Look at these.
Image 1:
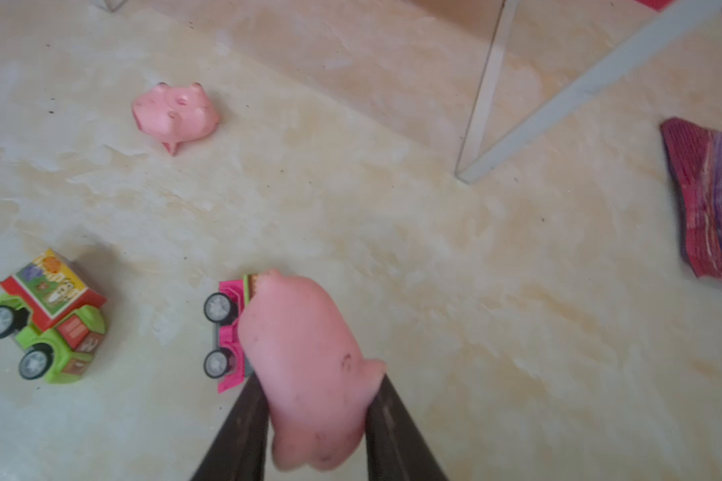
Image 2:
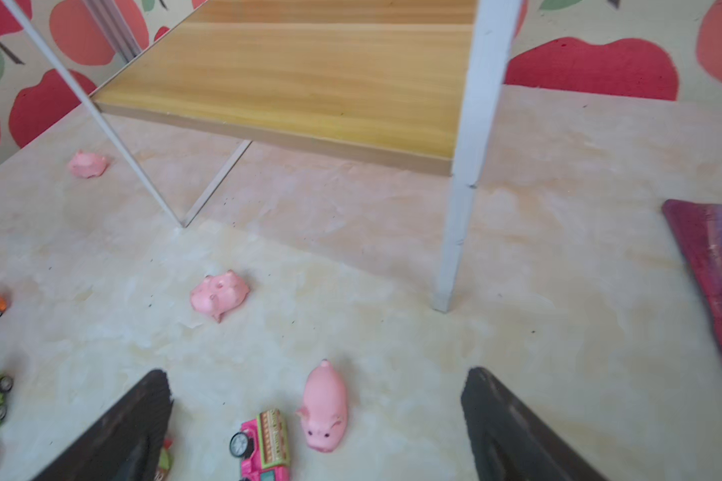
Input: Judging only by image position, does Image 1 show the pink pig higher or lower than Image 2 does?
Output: higher
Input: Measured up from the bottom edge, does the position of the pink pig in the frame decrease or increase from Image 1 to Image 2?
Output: decrease
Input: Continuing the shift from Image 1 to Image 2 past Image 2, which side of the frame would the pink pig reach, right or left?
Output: right
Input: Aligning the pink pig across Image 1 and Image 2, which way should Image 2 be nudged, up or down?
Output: up
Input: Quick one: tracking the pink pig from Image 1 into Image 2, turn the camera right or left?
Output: right
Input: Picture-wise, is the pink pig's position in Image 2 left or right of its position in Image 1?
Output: right
